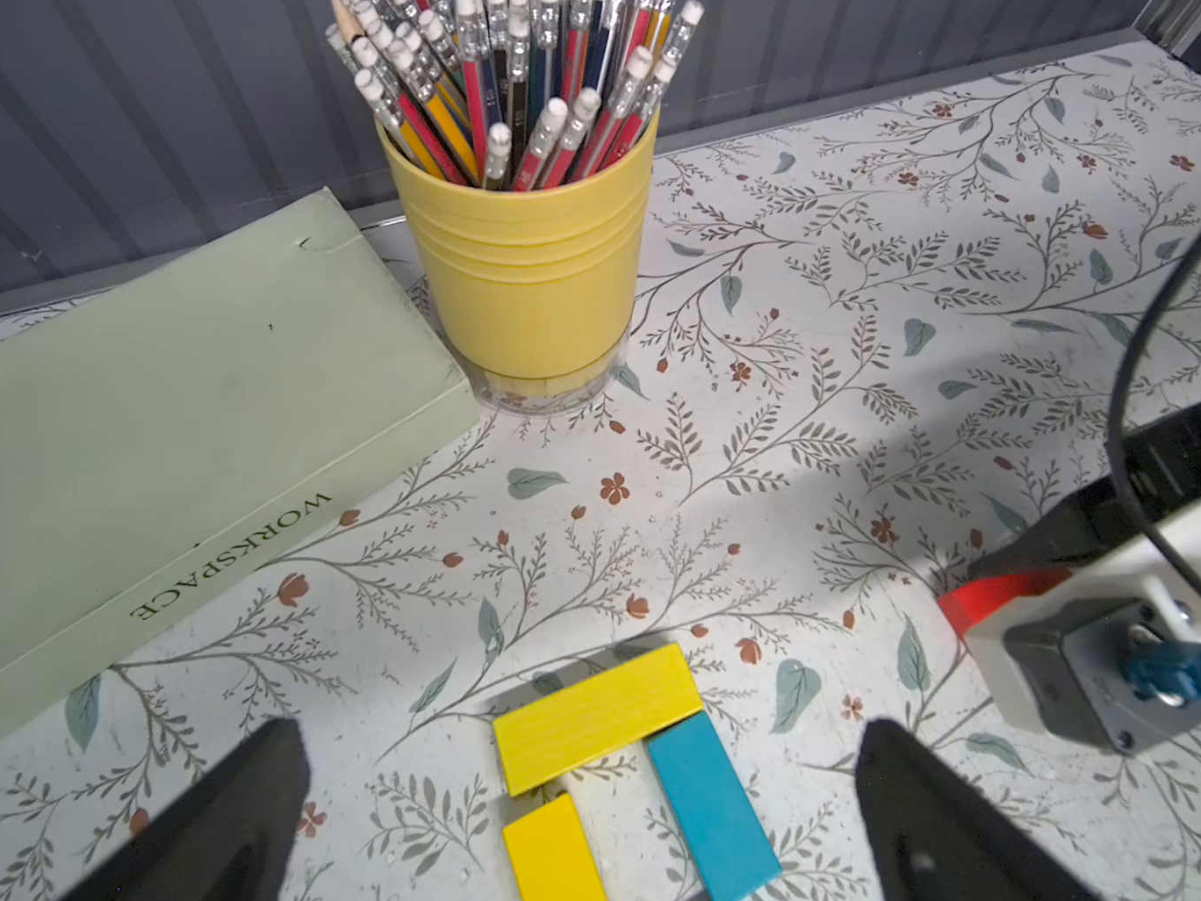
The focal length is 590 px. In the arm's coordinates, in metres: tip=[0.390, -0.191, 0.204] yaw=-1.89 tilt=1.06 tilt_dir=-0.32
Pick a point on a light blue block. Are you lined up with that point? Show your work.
Light blue block: at (733, 854)
Going straight down, the gripper lands at: (574, 796)
Gap right in the picture ≈ 0.063 m
Gap up in the picture ≈ -0.018 m
Picture right, in the arm's axes = (cos(yaw), sin(yaw)) = (cos(-1.89), sin(-1.89)) = (-0.314, -0.949)
Picture up, in the arm's axes = (-sin(yaw), cos(yaw)) = (0.949, -0.314)
Move = gap right × picture right + gap up × picture up = 0.063 × (-0.314, -0.949) + (-0.018) × (0.949, -0.314) = (-0.037, -0.054) m
Goal = tip + move = (0.390, -0.191) + (-0.037, -0.054) = (0.353, -0.245) m
Length of the move = √((-0.037)² + (-0.054)²) = 0.065 m
Lined up (within 0.02 m)? 0.065 ≥ 0.02, so no
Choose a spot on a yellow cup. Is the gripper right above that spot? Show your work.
Yellow cup: at (528, 262)
Going straight down, the gripper lands at: (574, 796)
Gap right in the picture ≈ -0.019 m
Gap up in the picture ≈ 0.167 m
Picture right, in the arm's axes = (cos(yaw), sin(yaw)) = (cos(-1.89), sin(-1.89)) = (-0.314, -0.949)
Picture up, in the arm's axes = (-sin(yaw), cos(yaw)) = (0.949, -0.314)
Move = gap right × picture right + gap up × picture up = -0.019 × (-0.314, -0.949) + 0.167 × (0.949, -0.314) = (0.164, -0.034) m
Goal = tip + move = (0.390, -0.191) + (0.164, -0.034) = (0.554, -0.225) m
Length of the move = √(0.164² + (-0.034)²) = 0.167 m
Lined up (within 0.02 m)? 0.167 ≥ 0.02, so no
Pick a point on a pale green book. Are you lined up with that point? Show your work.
Pale green book: at (89, 473)
Going straight down, the gripper lands at: (574, 796)
Gap right in the picture ≈ -0.235 m
Gap up in the picture ≈ 0.124 m
Picture right, in the arm's axes = (cos(yaw), sin(yaw)) = (cos(-1.89), sin(-1.89)) = (-0.314, -0.949)
Picture up, in the arm's axes = (-sin(yaw), cos(yaw)) = (0.949, -0.314)
Move = gap right × picture right + gap up × picture up = -0.235 × (-0.314, -0.949) + 0.124 × (0.949, -0.314) = (0.191, 0.184) m
Goal = tip + move = (0.390, -0.191) + (0.191, 0.184) = (0.581, -0.007) m
Length of the move = √(0.191² + 0.184²) = 0.265 m
Lined up (within 0.02 m)? 0.265 ≥ 0.02, so no
